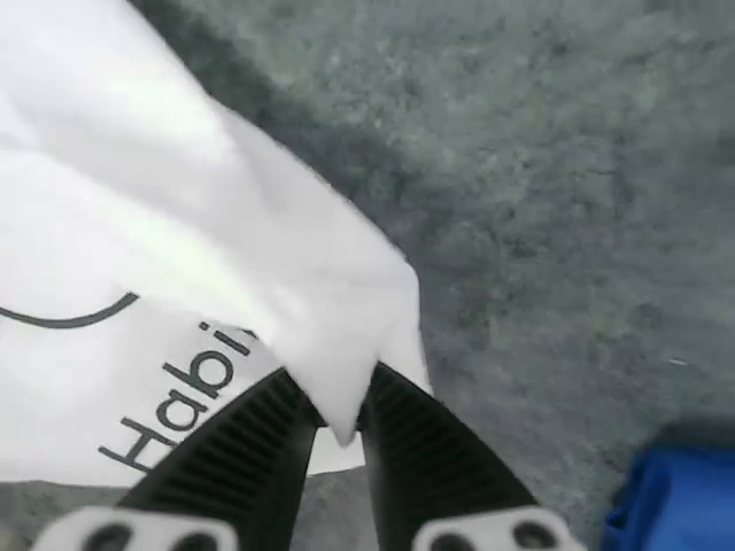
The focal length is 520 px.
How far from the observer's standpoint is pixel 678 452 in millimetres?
174

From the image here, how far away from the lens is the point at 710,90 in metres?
0.13

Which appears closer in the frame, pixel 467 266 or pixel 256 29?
pixel 256 29

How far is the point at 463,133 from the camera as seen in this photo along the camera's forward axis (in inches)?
5.45

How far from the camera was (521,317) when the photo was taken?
0.542 ft

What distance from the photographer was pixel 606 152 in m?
0.14

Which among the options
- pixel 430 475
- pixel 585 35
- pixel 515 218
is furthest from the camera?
pixel 515 218

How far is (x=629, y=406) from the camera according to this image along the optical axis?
0.595 ft

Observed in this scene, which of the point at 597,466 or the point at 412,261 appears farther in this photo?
the point at 597,466

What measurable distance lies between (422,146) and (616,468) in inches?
5.65

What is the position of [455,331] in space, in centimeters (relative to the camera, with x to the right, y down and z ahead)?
(2.5, 1.8, 16.9)

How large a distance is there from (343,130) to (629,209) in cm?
8.3

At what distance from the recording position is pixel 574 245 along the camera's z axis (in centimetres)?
15.2

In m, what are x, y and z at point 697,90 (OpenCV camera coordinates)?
(0.081, -0.047, 0.132)

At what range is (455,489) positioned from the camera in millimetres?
87

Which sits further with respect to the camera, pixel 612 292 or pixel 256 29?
pixel 612 292

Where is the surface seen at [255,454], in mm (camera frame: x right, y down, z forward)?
(-22, 32, 94)

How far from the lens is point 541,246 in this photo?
15.3 centimetres

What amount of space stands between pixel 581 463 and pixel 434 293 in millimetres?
93

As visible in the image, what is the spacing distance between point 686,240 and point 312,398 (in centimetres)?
11.6

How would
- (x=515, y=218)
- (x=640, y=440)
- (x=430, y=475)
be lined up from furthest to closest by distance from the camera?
(x=640, y=440) → (x=515, y=218) → (x=430, y=475)

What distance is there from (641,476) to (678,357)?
0.159 feet
